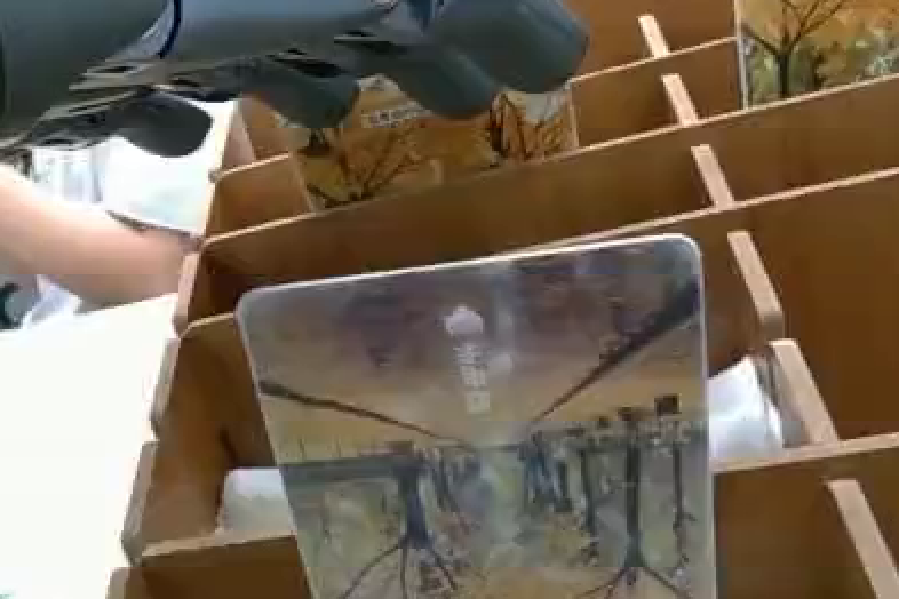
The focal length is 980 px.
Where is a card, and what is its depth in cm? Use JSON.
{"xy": [486, 382], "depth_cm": 11.0}
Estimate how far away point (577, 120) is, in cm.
18.9
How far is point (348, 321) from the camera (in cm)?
11.0
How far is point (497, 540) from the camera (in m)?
0.119
